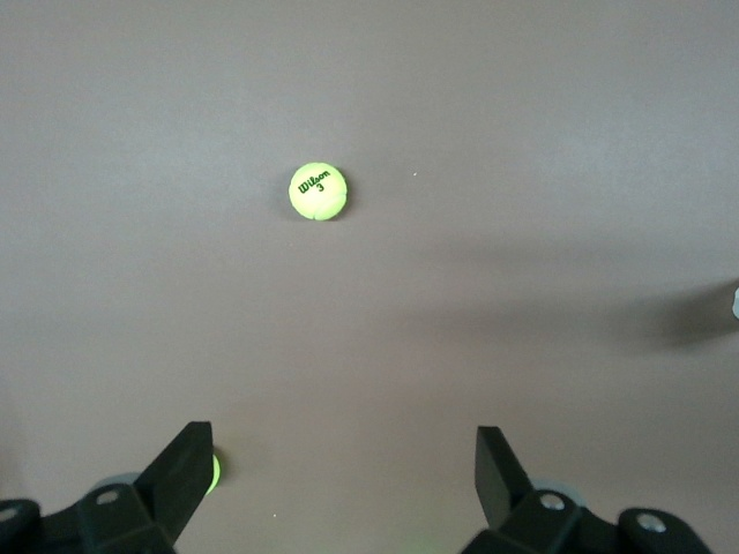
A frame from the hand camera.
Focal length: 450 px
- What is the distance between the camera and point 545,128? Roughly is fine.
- 56 centimeters.
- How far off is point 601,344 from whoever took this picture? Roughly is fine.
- 61 centimeters.
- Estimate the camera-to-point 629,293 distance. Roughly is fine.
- 60 centimeters.
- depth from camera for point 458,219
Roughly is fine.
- 58 centimeters.
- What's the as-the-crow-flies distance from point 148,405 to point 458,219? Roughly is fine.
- 50 centimeters.
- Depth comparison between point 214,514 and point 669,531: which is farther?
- Point 214,514.
